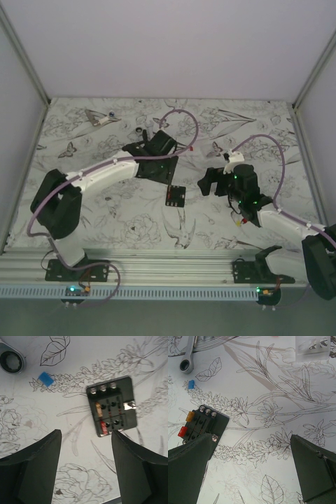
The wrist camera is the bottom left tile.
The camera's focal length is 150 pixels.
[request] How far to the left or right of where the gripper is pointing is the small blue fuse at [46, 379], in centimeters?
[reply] I'd say 5.1 centimeters left.
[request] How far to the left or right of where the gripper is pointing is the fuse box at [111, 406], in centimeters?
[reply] I'd say 4.1 centimeters right.
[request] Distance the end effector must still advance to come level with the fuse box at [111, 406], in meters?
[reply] Estimated 0.062 meters.
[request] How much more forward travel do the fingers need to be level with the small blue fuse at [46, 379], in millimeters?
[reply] 86 millimeters ahead.
